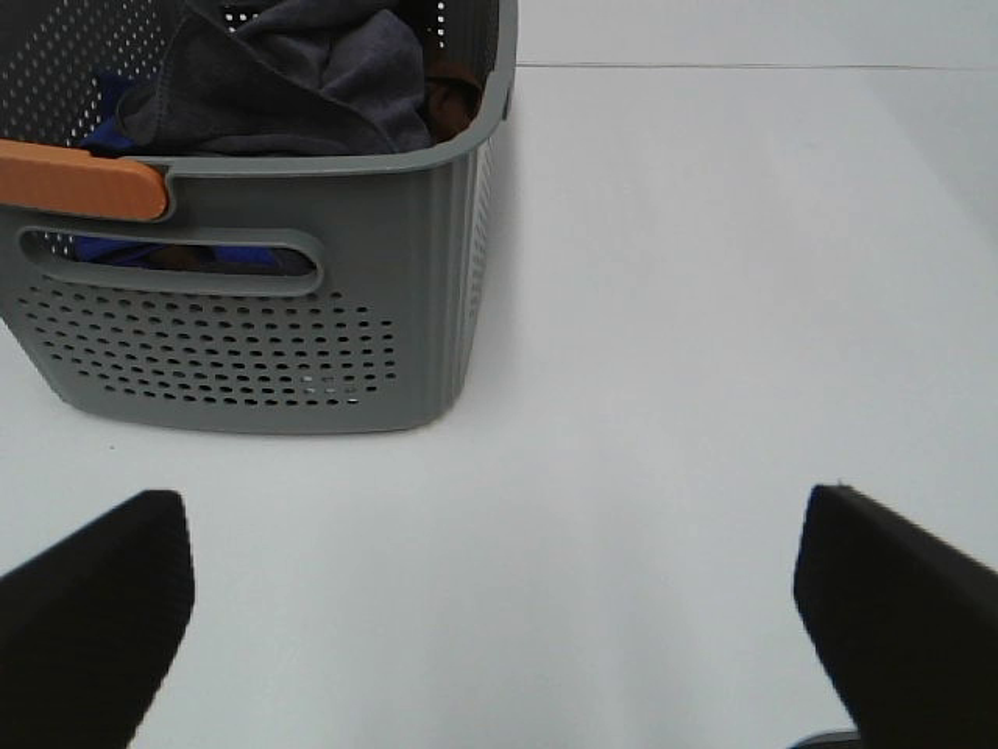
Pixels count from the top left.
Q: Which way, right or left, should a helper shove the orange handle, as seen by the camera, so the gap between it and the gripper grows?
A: left
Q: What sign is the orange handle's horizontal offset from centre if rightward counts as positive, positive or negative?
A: negative
